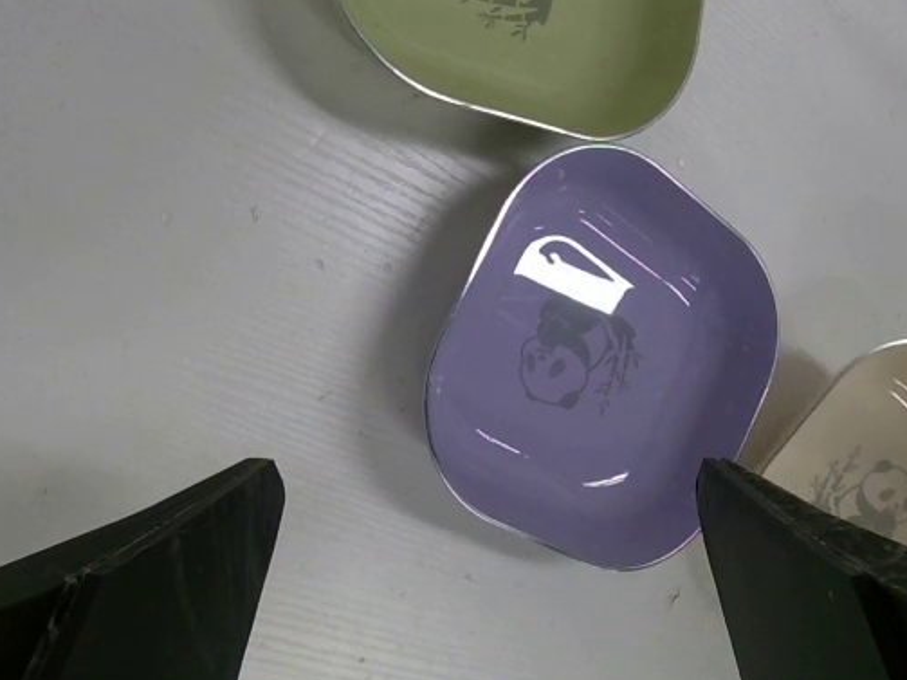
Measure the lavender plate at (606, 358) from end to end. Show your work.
True size: about 14.9 cm
Opposite edges: (524, 535), (684, 192)
Size in pixels = sqrt((684 - 524)^2 + (535 - 192)^2) = 378 px
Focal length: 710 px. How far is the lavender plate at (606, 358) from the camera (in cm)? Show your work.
Distance from the camera = focal length * true size / size in pixels = 710 * 14.9 / 378 = 28.0 cm
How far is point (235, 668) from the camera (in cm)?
12.7
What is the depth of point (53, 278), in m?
0.204
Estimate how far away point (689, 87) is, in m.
0.302
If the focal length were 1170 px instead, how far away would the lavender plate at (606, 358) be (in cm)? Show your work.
Distance from the camera = focal length * true size / size in pixels = 1170 * 14.9 / 378 = 46.1 cm
